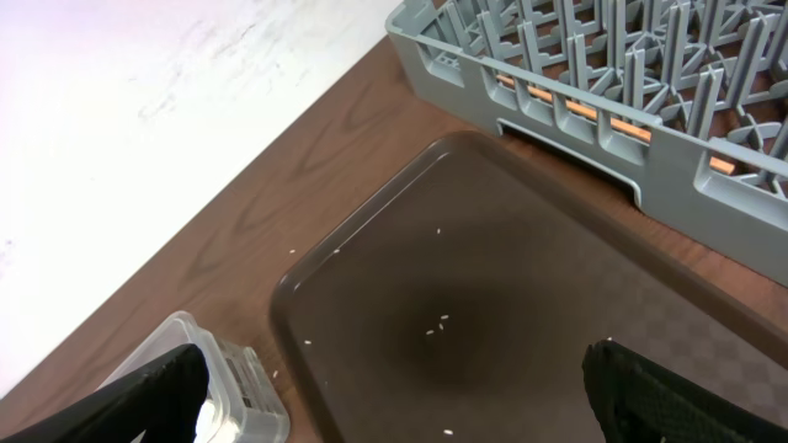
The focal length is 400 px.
how far is the hand from the rack @ (727,202) at the finger tips
(Unit: cm) Tell me briefly.
=> Distance from the claw tips to the rack @ (727,202) is estimated at 26.6 centimetres.
